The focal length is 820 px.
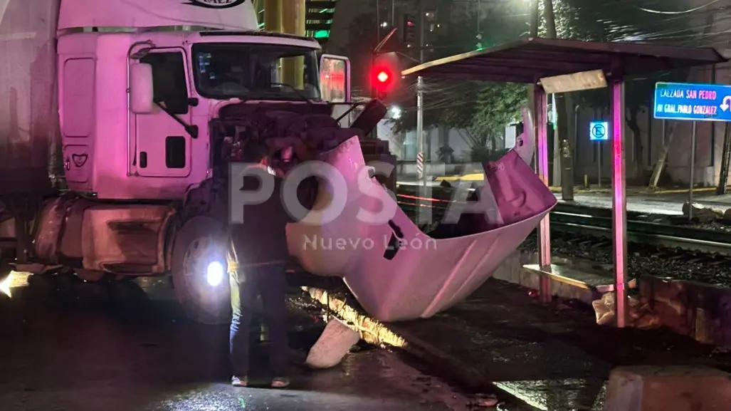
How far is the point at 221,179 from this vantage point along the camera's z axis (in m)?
8.37

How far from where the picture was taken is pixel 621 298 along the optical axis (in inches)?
309

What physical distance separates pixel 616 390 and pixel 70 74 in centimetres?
729

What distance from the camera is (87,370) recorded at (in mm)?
7164

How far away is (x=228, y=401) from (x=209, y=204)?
284cm

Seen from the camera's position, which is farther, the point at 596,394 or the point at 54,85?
the point at 54,85

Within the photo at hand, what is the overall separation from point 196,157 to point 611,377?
5.60m

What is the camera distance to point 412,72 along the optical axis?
348 inches

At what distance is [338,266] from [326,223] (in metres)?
0.57

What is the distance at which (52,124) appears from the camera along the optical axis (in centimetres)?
998

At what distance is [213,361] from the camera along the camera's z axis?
7.50 meters

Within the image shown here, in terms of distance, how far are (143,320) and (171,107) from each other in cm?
243

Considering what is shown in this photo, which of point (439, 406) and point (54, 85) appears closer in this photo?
point (439, 406)

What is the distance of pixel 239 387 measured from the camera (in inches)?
259

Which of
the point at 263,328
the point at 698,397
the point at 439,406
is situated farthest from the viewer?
the point at 263,328

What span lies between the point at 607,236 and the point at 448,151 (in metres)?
48.8

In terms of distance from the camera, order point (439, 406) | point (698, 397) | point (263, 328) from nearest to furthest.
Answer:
point (698, 397) → point (439, 406) → point (263, 328)

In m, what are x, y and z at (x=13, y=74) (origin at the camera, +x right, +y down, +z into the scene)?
(-4.26, -1.59, 9.98)

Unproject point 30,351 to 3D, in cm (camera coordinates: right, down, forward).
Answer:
(-318, 139, 784)

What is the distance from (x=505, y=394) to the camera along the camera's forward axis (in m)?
6.21

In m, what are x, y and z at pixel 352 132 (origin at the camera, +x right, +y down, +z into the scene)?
(-0.13, -0.75, 8.55)

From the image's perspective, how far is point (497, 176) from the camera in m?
7.85

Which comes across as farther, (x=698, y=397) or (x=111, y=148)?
(x=111, y=148)
